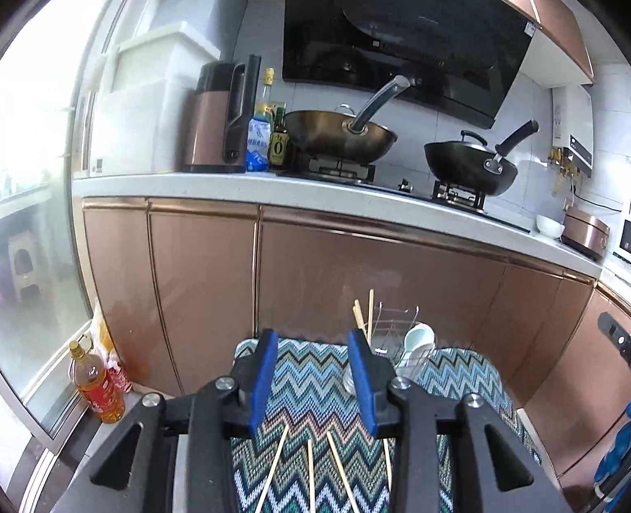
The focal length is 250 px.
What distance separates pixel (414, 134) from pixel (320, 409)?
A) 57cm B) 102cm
B

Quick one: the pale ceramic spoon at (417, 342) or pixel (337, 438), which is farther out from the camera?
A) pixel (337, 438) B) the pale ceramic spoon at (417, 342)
B

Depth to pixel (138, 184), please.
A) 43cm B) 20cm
A

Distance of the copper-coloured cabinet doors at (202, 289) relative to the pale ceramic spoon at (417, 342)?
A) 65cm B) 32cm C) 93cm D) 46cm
D

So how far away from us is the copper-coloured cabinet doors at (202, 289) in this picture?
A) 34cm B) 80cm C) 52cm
C

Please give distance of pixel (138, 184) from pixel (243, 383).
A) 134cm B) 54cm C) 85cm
B

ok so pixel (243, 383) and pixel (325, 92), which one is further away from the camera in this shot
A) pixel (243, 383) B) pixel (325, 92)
B

